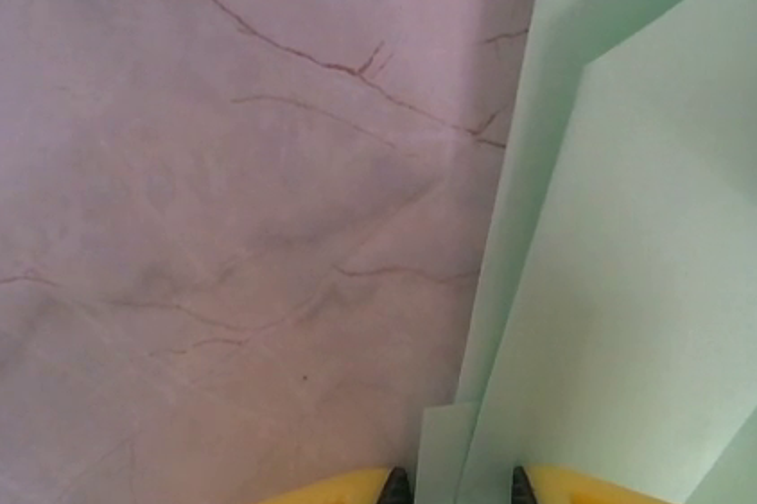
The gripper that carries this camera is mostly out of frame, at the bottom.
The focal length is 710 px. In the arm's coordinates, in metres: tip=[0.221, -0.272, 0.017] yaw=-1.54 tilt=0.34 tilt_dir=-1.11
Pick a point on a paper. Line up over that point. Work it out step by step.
Paper: at (729, 252)
Spot straight below the gripper: (455, 501)
Offset right in the picture: about 0.035 m
Offset up in the picture: about 0.033 m
Picture right, in the arm's axes = (cos(yaw), sin(yaw)) = (cos(-1.54), sin(-1.54)) = (0.031, -1.000)
Picture up, in the arm's axes = (-sin(yaw), cos(yaw)) = (1.000, 0.031)
Move = offset right * picture right + offset up * picture up = 0.035 * (0.031, -1.000) + 0.033 * (1.000, 0.031) = (0.034, -0.034) m
New position = tip + move = (0.221, -0.272) + (0.034, -0.034) = (0.255, -0.306) m
Distance to move = sqrt(0.034^2 + (-0.034)^2) = 0.048 m
Lined up already (within 0.02 m)? 0.048 >= 0.02, so no
